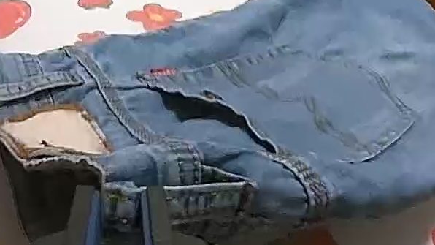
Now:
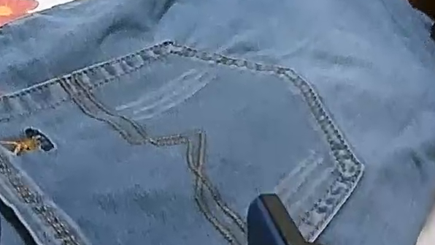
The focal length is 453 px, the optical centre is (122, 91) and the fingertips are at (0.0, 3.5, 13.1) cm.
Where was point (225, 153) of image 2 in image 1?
[331, 110]
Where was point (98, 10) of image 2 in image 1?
[237, 20]
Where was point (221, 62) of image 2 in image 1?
[321, 60]
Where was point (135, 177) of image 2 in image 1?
[277, 118]
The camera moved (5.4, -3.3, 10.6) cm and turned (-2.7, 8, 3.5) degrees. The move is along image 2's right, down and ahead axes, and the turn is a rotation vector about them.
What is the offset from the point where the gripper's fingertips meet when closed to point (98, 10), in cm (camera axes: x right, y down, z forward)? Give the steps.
Same point in image 1: (237, 20)
Lens distortion: too large to triangulate
Depth by eye ≈ 26.8 cm
Right of the camera = (x - centre x) × depth / focal length = (98 - 122) × 26.8 / 453 = -1.4 cm
Down from the camera = (y - centre y) × depth / focal length = (10 - 91) × 26.8 / 453 = -4.8 cm
From the fingertips = (right, down, depth) - fingertips = (-1.4, -4.8, 26.8) - (0.0, 3.5, 13.1) = (-1.4, -8.3, 13.7) cm
Between the fingers? no
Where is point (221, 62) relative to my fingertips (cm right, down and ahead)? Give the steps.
Same point in image 1: (321, 60)
Lens distortion: too large to triangulate
Depth by eye ≈ 24.5 cm
Right of the camera = (x - centre x) × depth / focal length = (221 - 122) × 24.5 / 453 = 5.4 cm
Down from the camera = (y - centre y) × depth / focal length = (62 - 91) × 24.5 / 453 = -1.6 cm
From the fingertips = (right, down, depth) - fingertips = (5.4, -1.6, 24.5) - (0.0, 3.5, 13.1) = (5.4, -5.1, 11.4) cm
Between the fingers? no
